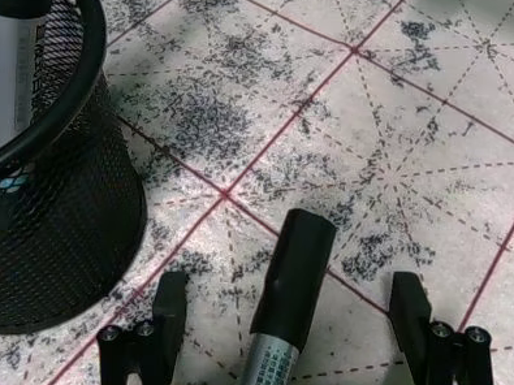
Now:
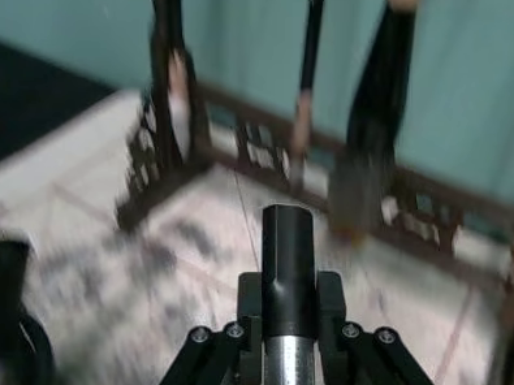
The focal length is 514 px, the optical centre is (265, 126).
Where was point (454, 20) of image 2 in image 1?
out of view
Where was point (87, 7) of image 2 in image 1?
out of view
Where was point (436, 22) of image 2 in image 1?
out of view
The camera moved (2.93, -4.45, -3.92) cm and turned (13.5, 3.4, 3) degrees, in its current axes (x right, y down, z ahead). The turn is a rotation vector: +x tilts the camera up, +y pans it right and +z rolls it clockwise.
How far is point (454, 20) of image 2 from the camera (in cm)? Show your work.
Same point in image 1: out of view, so can't triangulate
Depth by eye ≈ 32.0 cm
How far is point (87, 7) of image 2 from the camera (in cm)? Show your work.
Same point in image 1: out of view, so can't triangulate
Depth by eye ≈ 49.1 cm
